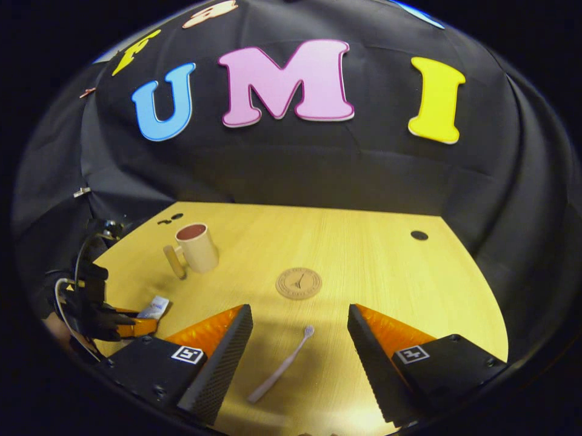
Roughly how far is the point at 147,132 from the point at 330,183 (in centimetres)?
71.5

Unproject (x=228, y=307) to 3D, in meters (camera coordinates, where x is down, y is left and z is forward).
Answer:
(0.178, 0.112, 0.297)

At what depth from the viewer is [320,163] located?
529 millimetres

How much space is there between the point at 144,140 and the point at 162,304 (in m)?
0.673

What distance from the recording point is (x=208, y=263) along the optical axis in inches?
15.14

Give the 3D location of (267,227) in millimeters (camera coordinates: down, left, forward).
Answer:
(30, 66, 543)

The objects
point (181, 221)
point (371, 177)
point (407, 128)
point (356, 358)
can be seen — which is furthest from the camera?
point (181, 221)

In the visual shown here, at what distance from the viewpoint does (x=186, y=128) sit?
52.8cm

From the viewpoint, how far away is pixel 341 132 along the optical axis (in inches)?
17.89

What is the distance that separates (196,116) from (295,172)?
0.396m

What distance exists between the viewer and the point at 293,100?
424 millimetres

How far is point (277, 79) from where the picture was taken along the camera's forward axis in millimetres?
387

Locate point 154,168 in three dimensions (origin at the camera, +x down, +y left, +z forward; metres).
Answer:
(-0.237, 0.566, 0.635)

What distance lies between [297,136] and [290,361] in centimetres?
56.3

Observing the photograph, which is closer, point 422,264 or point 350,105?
point 422,264

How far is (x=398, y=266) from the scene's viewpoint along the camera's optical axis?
0.357 meters

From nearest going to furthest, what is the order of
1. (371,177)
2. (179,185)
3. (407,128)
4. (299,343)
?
(299,343), (407,128), (371,177), (179,185)

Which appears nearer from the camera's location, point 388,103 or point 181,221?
point 388,103

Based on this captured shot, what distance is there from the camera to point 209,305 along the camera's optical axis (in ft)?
0.978

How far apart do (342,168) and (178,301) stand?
0.550 metres

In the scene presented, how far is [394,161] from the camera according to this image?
46.2cm

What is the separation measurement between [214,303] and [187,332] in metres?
0.246

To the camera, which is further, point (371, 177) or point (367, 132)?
point (371, 177)
